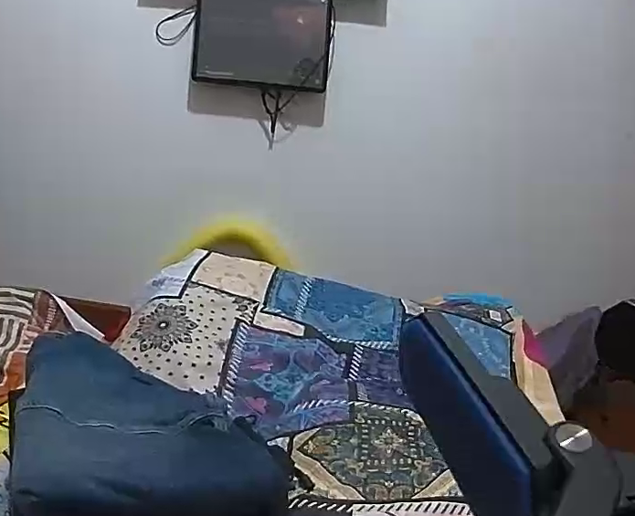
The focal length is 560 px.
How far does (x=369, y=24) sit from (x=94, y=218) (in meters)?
1.043

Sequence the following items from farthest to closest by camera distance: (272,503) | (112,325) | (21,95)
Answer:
(21,95) > (112,325) > (272,503)

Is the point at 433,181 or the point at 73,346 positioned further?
the point at 433,181

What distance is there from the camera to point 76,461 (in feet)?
1.403

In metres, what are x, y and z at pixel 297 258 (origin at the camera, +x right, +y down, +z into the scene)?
(-0.063, 0.002, 1.770)

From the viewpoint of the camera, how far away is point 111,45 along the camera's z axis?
150.9cm

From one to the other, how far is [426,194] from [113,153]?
98.0 cm

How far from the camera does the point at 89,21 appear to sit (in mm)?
1478

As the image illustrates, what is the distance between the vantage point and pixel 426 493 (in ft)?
1.827

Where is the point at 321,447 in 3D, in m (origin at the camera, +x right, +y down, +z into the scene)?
(0.014, 0.221, 0.634)

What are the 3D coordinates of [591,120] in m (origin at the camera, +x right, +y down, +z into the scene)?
(0.972, -0.414, 1.741)

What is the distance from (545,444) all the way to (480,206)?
177.1cm

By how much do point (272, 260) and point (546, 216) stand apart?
37.12 inches

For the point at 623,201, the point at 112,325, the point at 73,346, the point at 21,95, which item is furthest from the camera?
the point at 623,201

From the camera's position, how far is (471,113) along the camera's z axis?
169.1cm

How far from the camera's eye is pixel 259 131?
1.640 m

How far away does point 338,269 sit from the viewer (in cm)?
179.6

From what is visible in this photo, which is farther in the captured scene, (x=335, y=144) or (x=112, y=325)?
(x=335, y=144)

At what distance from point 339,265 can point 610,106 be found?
1.104 m

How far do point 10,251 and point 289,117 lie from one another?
101.1 cm

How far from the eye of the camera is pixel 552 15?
1.627 m

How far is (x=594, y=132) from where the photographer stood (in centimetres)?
175.4

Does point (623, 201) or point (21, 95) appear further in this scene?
point (623, 201)
